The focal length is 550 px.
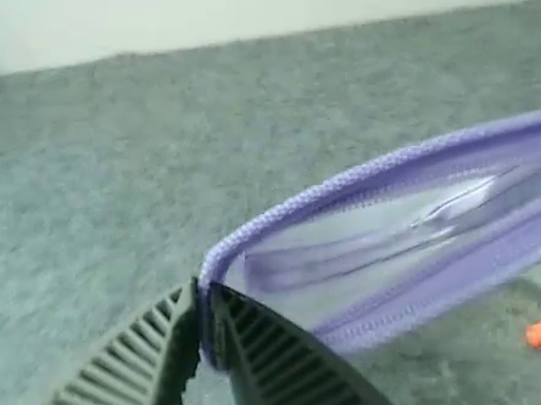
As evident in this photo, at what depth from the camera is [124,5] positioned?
493mm

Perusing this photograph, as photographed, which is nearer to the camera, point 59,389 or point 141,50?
point 59,389

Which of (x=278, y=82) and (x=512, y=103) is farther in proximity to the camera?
(x=278, y=82)

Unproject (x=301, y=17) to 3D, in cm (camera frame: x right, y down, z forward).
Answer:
(2.9, -17.4, 52.0)

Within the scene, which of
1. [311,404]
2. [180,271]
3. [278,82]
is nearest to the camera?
[311,404]

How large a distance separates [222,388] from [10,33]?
0.393 meters

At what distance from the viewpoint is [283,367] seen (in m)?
0.097

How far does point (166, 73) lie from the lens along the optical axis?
0.495m

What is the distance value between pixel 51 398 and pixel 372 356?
0.746ft

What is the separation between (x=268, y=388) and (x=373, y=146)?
1.082 feet

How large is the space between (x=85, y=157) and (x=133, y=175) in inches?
1.94

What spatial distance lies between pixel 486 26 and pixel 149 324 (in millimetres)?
487

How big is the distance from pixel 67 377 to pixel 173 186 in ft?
1.000

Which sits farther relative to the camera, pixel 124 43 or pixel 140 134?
pixel 124 43

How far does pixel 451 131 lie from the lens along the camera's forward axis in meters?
0.410

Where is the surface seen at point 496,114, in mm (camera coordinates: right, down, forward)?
(167, -65, 418)

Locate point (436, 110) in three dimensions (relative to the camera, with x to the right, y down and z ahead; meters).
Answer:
(0.127, -0.071, 0.428)

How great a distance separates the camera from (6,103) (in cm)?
48.4

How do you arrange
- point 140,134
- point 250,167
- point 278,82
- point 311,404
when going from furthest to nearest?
1. point 278,82
2. point 140,134
3. point 250,167
4. point 311,404

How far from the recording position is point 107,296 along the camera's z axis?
33.0 centimetres

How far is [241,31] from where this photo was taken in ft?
1.707

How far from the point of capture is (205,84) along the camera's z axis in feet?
1.567

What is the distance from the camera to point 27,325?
319 millimetres
